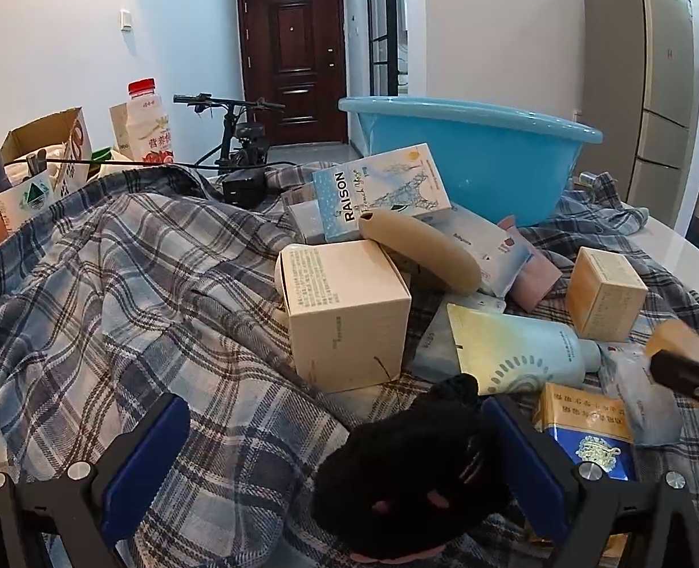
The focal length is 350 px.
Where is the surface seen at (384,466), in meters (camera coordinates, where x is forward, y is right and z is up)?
(0.088, 0.010, -0.051)

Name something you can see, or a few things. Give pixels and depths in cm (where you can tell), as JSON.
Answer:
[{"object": "open cardboard box", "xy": [50, 142]}, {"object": "milk bottle", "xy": [147, 125], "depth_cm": 38.7}, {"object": "RAISON box", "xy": [382, 193], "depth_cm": 23.2}]

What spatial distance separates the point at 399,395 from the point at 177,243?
7.84 inches

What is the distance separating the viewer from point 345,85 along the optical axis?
3654 mm

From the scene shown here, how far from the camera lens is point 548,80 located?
4.588 feet

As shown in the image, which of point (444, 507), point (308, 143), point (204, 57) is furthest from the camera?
point (308, 143)

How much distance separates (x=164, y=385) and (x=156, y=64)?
171.5 centimetres

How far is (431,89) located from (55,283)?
5.379 ft

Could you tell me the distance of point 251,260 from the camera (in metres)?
0.28

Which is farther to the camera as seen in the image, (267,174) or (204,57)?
(204,57)

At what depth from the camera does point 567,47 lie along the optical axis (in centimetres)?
128.1

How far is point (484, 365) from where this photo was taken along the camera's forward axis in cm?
15.7

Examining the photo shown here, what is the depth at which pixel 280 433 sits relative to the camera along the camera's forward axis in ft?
0.44

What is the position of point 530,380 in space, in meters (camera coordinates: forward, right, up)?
(0.155, 0.091, -0.048)

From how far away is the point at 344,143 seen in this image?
4.05m

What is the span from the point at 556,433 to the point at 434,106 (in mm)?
233

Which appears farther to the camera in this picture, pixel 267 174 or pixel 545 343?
pixel 267 174

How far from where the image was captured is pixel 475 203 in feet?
1.00
